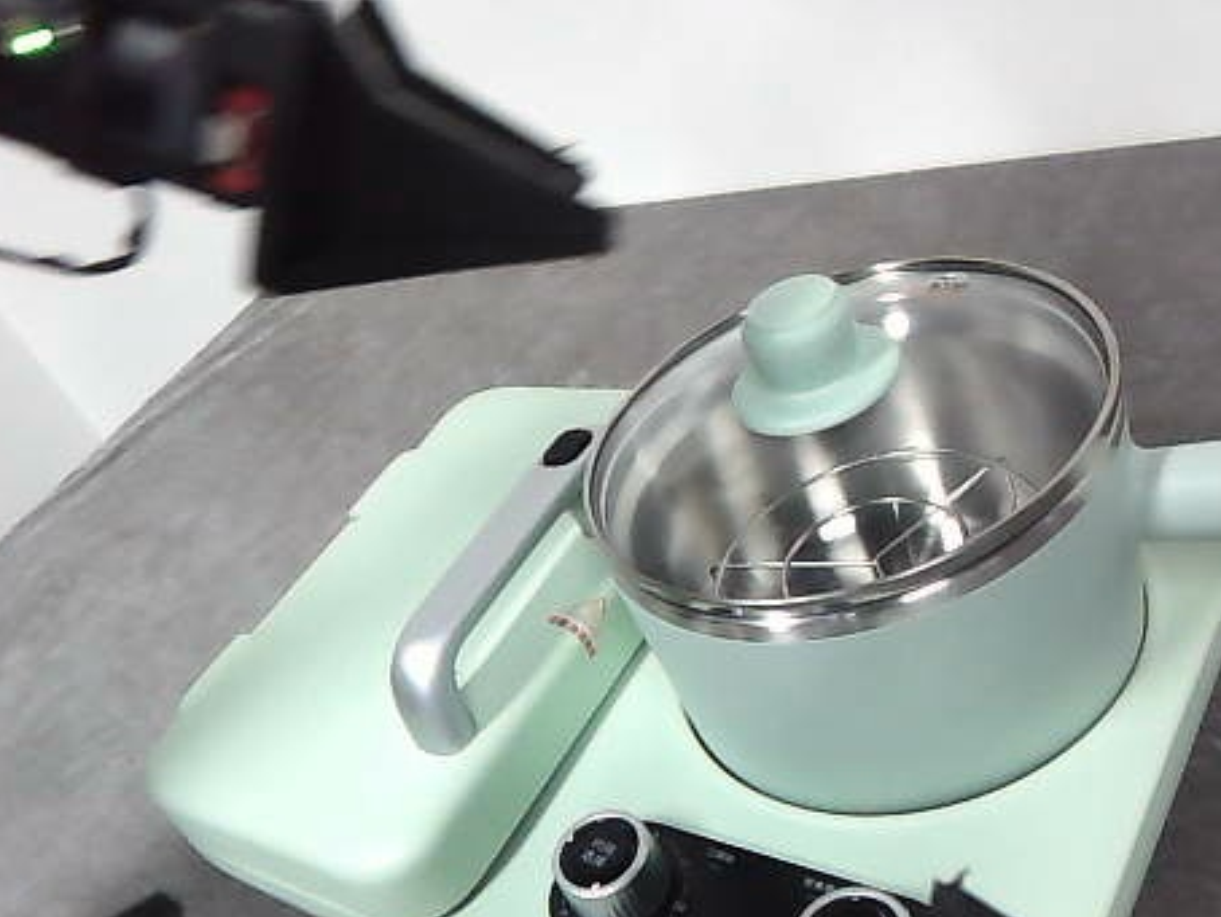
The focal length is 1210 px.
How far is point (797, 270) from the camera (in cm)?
72.7
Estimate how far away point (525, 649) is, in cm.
43.7
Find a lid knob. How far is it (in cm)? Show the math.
Pixel: (821, 367)
Endpoints: (744, 421), (850, 315)
Apparent size = sqrt((850 - 744)**2 + (421 - 315)**2) = 150 px
True size ~ 4.1 cm
Distance from the camera = focal length * true size / apparent size = 1210 * 4.1 / 150 = 33.1 cm
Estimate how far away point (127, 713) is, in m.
0.689
